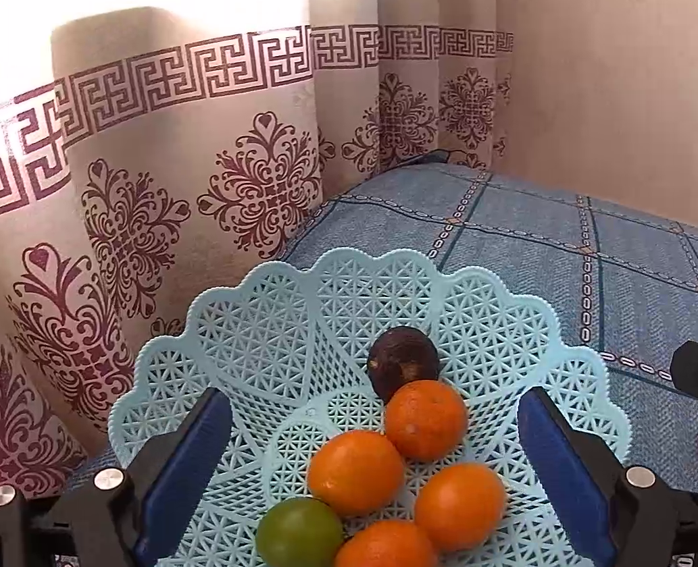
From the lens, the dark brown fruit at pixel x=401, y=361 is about 0.210 meters away.
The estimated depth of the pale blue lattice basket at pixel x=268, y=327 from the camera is 0.232 meters.
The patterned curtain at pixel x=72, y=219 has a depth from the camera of 0.171 meters.
